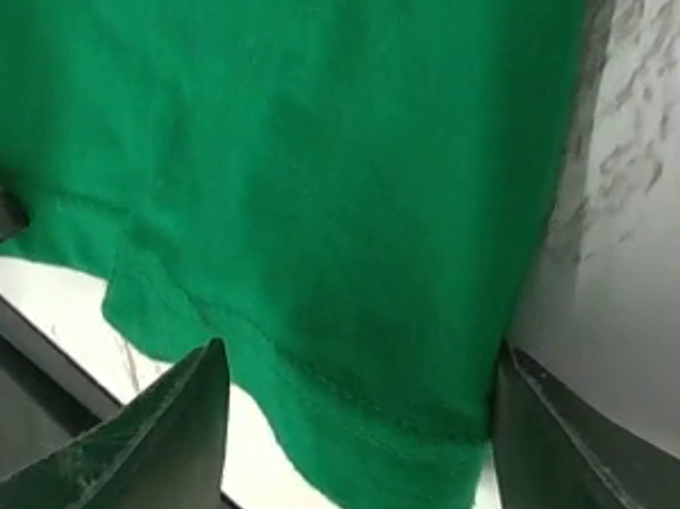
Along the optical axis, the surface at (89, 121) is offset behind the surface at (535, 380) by 9.8 cm.
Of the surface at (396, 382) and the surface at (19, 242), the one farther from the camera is the surface at (19, 242).
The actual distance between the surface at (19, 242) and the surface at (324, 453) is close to 12.3 cm.
